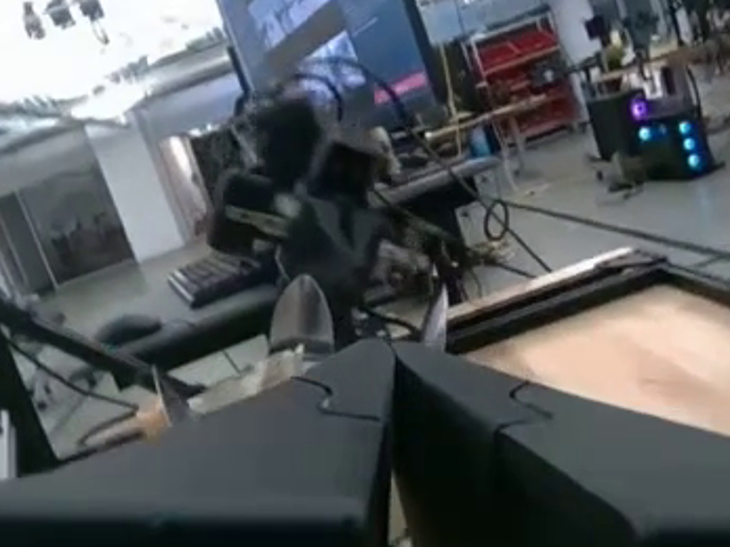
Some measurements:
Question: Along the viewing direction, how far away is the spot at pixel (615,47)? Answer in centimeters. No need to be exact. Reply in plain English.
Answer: The z-distance from the camera to the spot at pixel (615,47) is 502 cm.

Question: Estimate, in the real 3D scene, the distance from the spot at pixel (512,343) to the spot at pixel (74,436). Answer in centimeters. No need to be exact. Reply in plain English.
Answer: The 3D distance between the spot at pixel (512,343) and the spot at pixel (74,436) comes to 52 cm.

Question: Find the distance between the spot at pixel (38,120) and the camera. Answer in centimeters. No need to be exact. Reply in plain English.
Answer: From the viewpoint of this photo, the spot at pixel (38,120) is 438 cm away.

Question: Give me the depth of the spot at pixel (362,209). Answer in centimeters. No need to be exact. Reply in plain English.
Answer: The spot at pixel (362,209) appears at a camera distance of 55 cm.

